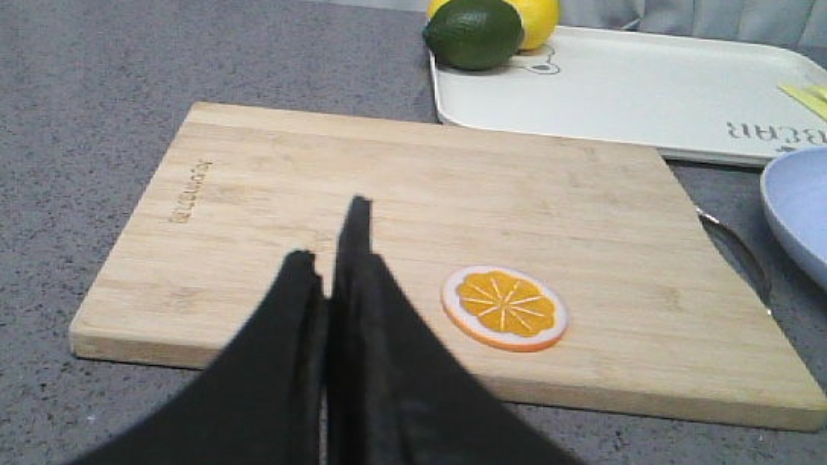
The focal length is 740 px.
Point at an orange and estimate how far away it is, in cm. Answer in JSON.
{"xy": [497, 306], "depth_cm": 35.7}
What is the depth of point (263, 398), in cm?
7.5
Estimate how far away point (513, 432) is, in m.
0.07
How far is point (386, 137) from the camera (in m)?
0.52
